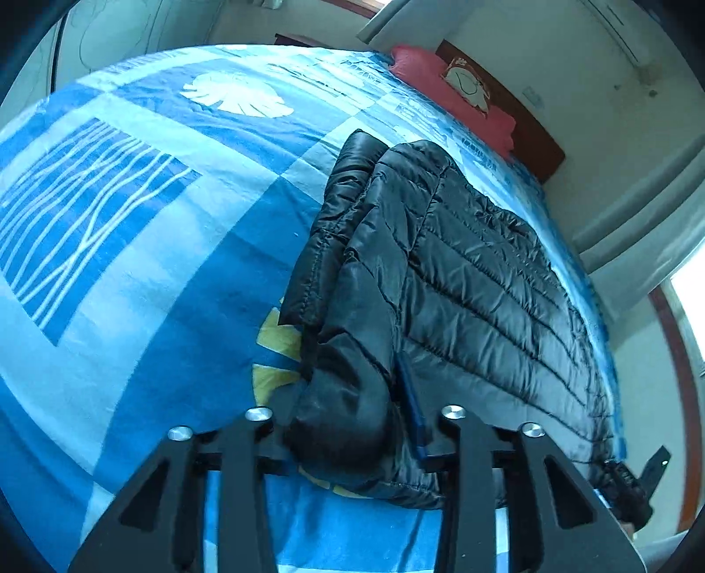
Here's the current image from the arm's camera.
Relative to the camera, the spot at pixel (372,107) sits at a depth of 43.7 cm.
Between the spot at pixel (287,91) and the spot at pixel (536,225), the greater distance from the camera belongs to the spot at pixel (536,225).
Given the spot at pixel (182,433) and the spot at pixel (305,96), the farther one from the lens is the spot at pixel (305,96).
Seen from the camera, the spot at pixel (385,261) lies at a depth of 12.8 cm.
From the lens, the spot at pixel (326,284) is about 12.1 cm away.
